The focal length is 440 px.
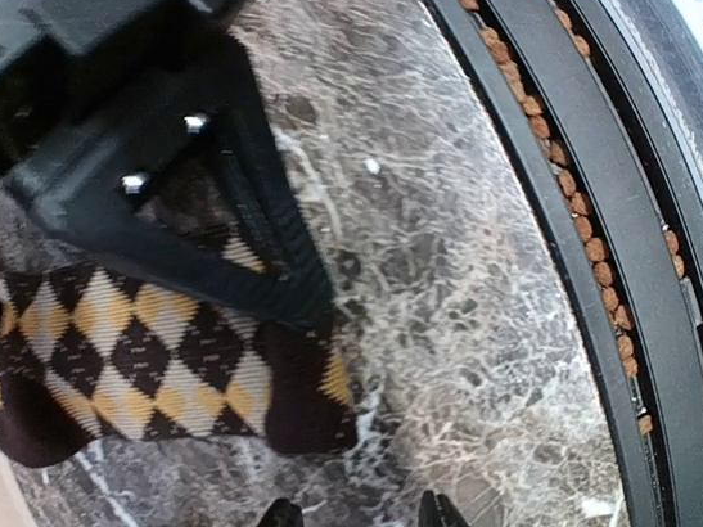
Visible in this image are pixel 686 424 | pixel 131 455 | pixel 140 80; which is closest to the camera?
pixel 140 80

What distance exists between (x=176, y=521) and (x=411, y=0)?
0.227 metres

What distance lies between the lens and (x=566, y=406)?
12.8cm

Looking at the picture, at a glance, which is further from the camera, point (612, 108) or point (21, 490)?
point (21, 490)

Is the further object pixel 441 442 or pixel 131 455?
pixel 131 455

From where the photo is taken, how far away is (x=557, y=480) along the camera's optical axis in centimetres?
12.8

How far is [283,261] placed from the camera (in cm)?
12.1

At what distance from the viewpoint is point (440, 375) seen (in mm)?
136

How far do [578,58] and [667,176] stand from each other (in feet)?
0.163

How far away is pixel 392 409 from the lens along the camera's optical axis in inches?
5.49

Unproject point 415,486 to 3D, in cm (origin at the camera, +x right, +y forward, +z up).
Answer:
(2.2, 13.8, -7.7)

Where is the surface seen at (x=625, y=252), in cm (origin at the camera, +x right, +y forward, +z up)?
(8.8, 12.4, 0.4)

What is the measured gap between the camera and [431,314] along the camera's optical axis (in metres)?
0.137

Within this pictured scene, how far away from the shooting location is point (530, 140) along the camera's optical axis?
0.130m

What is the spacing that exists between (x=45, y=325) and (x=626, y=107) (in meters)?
0.230

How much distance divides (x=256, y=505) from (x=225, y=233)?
104 mm

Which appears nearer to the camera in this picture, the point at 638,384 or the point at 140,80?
the point at 140,80

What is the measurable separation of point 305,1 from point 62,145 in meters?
0.107

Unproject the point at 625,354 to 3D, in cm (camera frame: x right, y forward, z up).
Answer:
(9.5, 13.0, -3.0)

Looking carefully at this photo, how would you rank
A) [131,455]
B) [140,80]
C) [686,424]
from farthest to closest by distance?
[131,455] > [686,424] > [140,80]

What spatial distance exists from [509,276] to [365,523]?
0.333 feet

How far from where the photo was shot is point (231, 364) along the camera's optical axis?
0.141 m

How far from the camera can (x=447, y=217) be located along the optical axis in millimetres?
135
